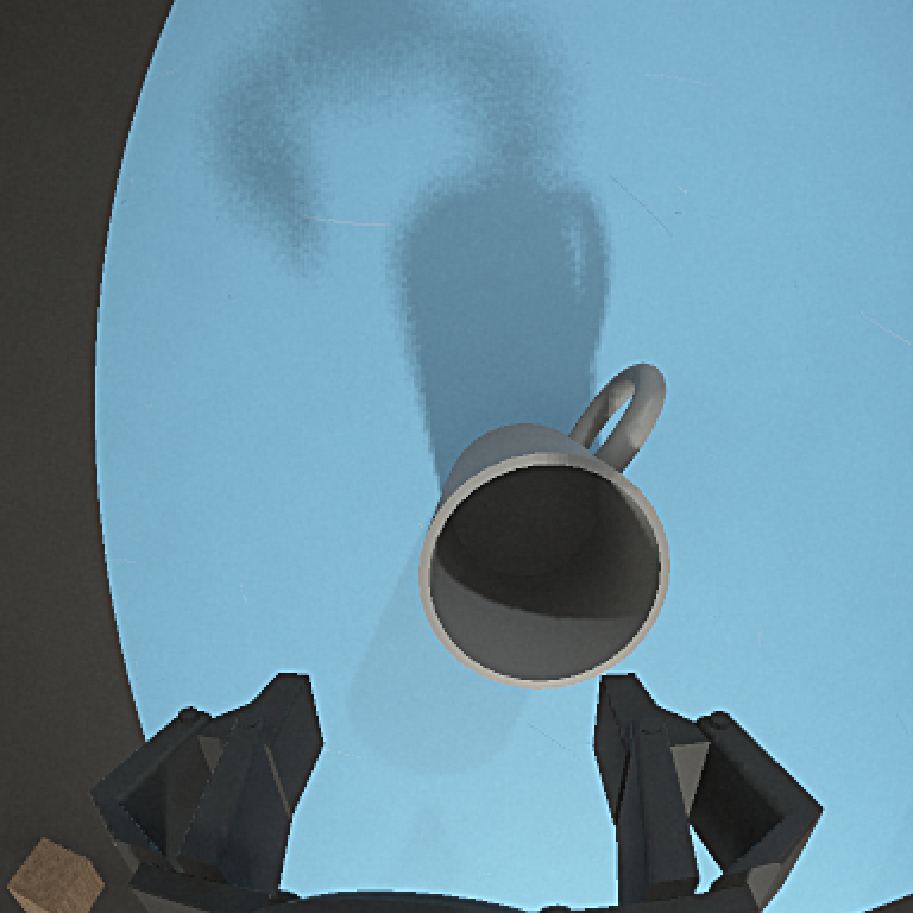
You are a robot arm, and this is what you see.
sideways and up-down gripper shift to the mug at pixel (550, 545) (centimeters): 3.6 right, 0.5 up
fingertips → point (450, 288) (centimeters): 17.0
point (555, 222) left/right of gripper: right
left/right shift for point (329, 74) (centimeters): 6.8 left
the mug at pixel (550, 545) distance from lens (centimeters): 23.0
